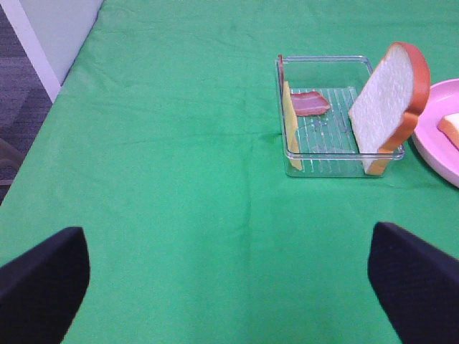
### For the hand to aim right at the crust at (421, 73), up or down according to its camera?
up

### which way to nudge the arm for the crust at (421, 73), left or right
right

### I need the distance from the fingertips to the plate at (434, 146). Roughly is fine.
429 mm

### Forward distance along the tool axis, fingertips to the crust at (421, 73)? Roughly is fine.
260 mm

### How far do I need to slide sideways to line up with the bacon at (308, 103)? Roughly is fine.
right by 123 mm

